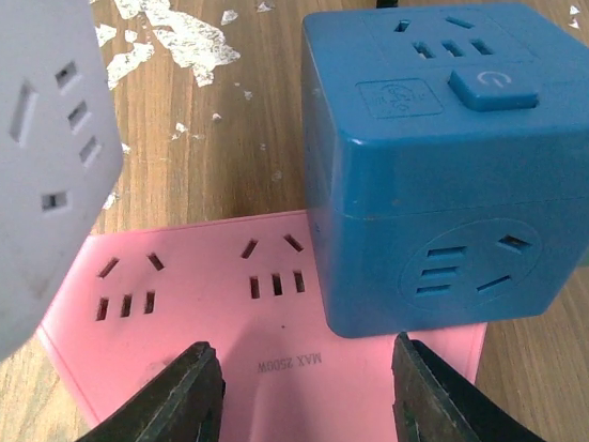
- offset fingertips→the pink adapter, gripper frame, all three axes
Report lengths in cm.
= 2.1 to the left, 0.5 up, 2.5 forward
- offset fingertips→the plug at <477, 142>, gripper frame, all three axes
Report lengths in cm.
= 2.6 to the right, 5.4 up, 0.7 back
